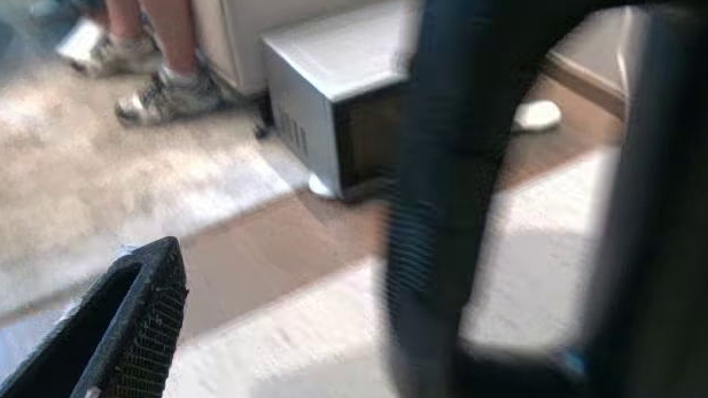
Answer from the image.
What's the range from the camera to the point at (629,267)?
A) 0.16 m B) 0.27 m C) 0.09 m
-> A
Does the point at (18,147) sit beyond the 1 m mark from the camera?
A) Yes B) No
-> A
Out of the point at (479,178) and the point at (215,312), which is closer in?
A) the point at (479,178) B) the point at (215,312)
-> A
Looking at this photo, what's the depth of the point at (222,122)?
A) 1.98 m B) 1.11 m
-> A
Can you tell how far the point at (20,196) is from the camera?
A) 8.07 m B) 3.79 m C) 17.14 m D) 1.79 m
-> D
